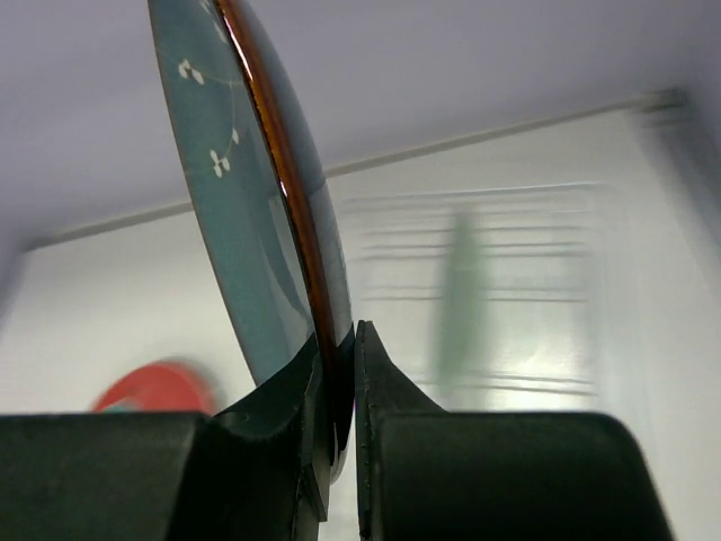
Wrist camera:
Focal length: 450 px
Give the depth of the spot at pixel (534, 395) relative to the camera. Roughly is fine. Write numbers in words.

four hundred eighty-seven millimetres

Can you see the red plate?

yes

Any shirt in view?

no

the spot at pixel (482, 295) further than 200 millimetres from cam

yes

